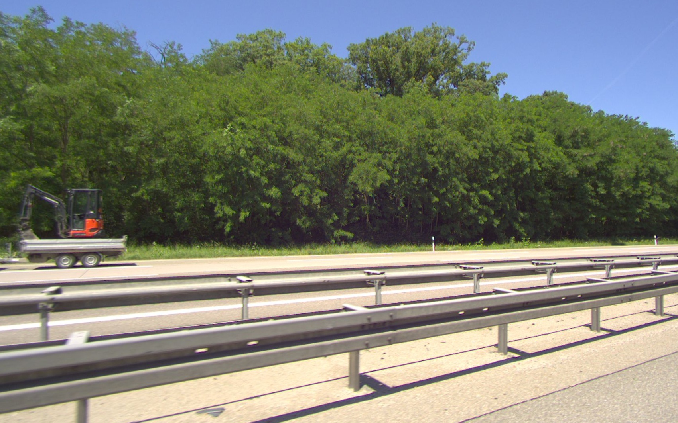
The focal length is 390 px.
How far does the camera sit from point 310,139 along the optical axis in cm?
2934

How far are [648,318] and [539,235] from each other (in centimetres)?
4025

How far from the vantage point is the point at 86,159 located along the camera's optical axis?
26.8 metres

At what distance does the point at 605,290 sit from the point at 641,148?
55938 mm

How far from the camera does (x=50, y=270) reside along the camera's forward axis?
1354cm

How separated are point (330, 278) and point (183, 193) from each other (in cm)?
2393

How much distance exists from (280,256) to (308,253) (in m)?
2.91

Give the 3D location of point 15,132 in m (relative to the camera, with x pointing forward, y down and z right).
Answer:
(20.95, -3.92, -16.68)

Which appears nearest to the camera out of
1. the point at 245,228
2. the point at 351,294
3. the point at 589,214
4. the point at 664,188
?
the point at 351,294

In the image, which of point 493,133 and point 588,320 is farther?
point 493,133

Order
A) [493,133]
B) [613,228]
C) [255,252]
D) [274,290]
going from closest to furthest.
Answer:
1. [274,290]
2. [255,252]
3. [493,133]
4. [613,228]

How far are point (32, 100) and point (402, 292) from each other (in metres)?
23.1

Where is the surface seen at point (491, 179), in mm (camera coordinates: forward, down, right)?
(43708, -3494, 17169)

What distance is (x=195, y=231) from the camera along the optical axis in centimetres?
2905

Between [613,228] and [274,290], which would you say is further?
[613,228]

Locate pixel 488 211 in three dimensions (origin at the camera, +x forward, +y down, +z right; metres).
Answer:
(36.33, -0.02, 14.00)

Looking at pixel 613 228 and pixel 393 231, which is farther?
pixel 613 228

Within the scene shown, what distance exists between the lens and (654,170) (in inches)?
2176

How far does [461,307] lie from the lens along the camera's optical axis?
3606mm

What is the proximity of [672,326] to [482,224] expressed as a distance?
3418 cm

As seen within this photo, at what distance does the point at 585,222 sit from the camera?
47180mm

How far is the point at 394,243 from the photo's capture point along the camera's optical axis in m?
33.5

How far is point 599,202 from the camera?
144 ft
